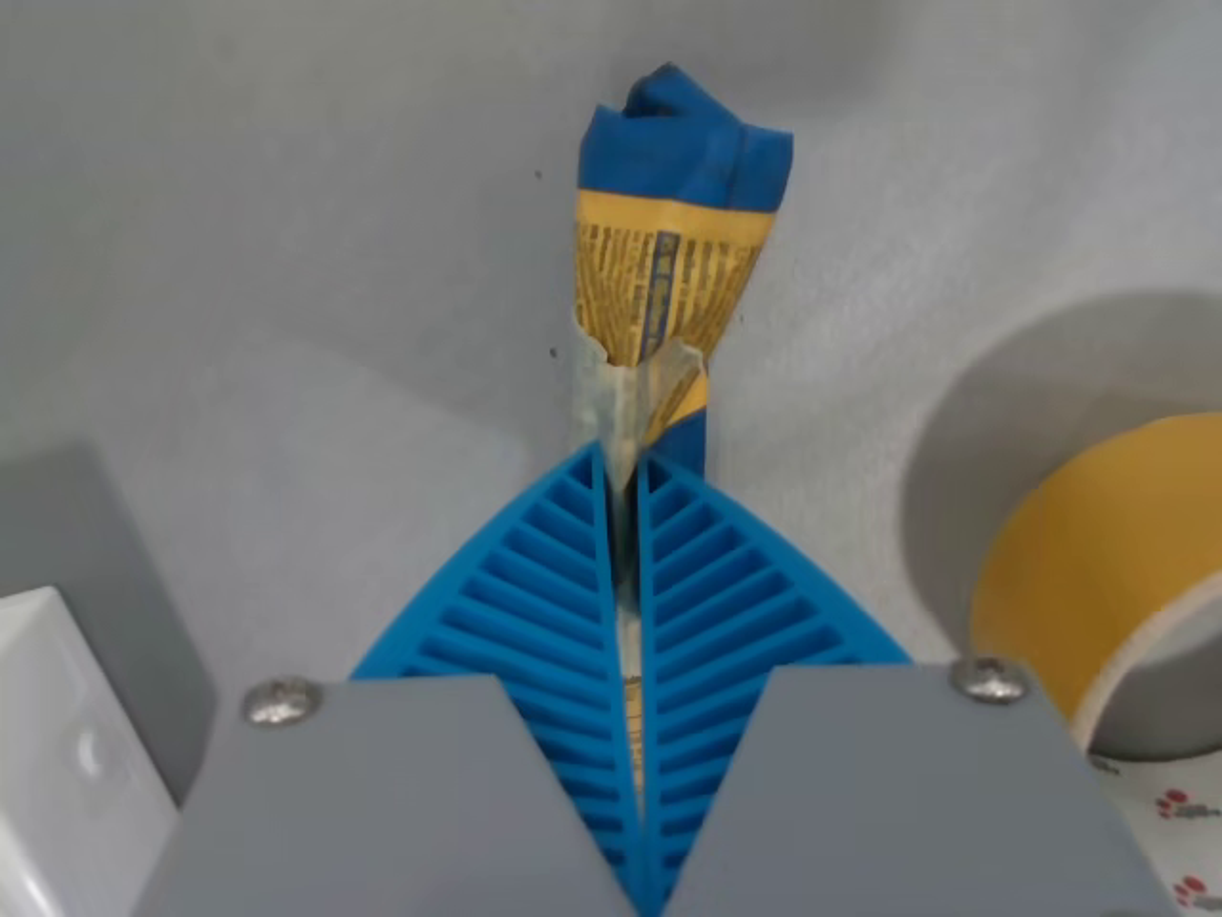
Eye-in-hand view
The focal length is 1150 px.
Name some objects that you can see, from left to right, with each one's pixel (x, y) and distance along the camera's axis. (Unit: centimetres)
white plastic box: [86, 816], 21.5 cm
yellow tape roll: [1119, 547], 20.6 cm

